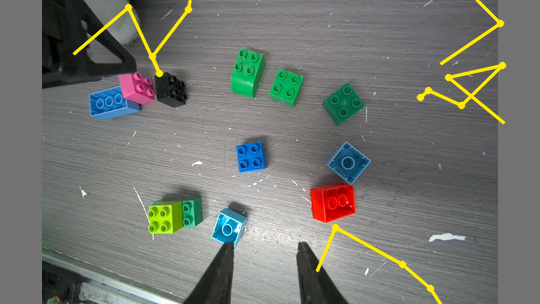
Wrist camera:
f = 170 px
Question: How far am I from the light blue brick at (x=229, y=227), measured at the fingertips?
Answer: 133 millimetres

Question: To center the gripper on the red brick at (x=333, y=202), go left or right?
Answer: Right

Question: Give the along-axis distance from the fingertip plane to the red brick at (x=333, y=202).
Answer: 79 millimetres

